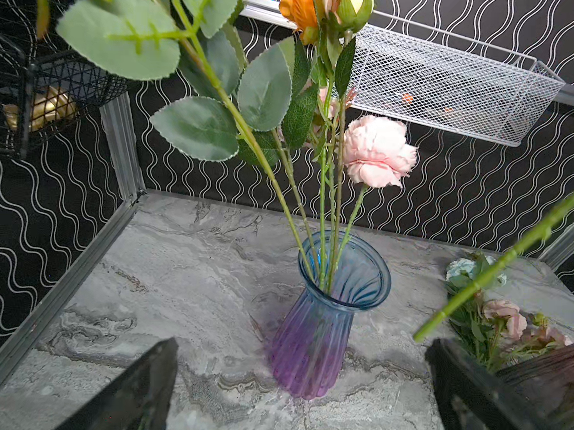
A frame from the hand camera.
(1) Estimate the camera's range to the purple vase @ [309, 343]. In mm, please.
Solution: about 309 millimetres
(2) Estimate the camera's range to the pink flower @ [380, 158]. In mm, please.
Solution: about 242 millimetres
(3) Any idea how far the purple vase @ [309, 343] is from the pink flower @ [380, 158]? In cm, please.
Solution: about 21.1 centimetres
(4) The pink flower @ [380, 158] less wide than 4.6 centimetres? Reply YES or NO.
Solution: NO
